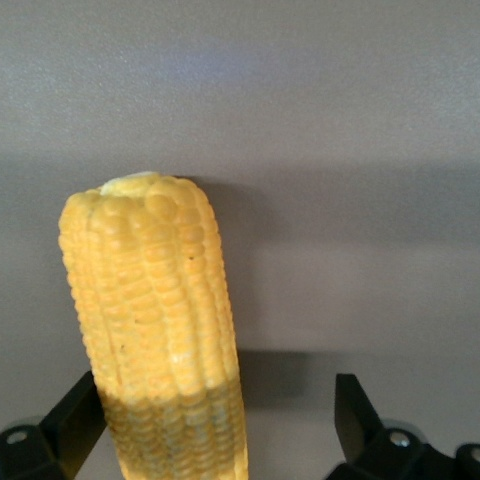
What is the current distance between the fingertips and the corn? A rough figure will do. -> 7 cm
